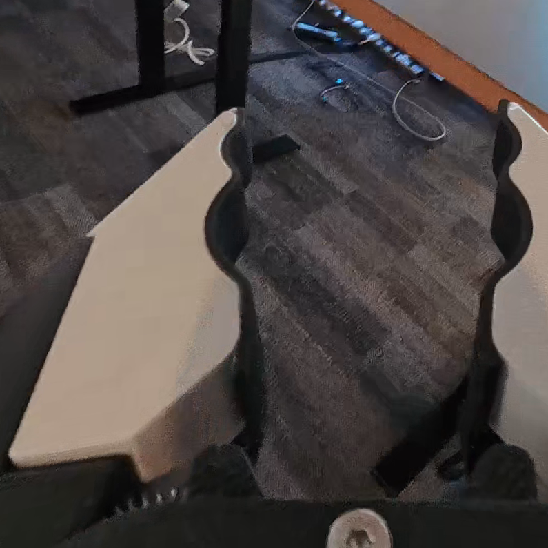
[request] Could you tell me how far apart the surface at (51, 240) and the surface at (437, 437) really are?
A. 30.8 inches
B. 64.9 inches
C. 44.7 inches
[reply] C
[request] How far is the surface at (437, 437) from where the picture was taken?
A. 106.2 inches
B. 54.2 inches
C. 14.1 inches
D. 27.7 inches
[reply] B
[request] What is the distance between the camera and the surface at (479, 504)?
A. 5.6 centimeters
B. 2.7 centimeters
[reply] A
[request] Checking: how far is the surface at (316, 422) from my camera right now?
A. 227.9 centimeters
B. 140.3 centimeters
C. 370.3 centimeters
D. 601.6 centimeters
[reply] B
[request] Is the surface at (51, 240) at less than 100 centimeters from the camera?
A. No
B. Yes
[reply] A
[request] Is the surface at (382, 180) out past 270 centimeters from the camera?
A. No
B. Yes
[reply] A
